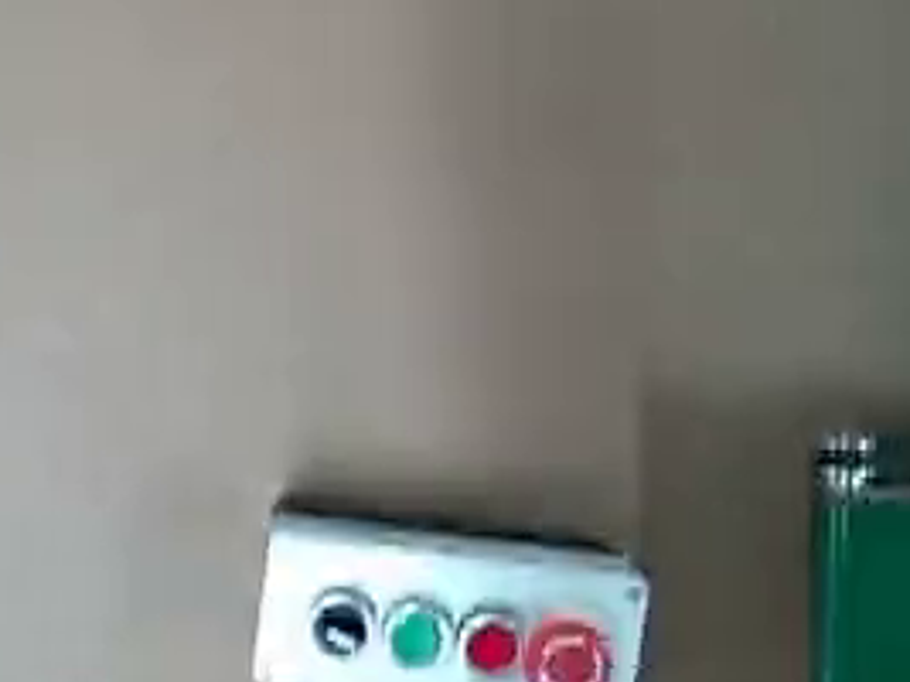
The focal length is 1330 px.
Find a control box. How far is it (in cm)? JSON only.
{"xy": [417, 618], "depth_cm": 58.2}
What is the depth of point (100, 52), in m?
0.64
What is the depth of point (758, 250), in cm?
64.1
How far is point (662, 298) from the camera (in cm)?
64.4
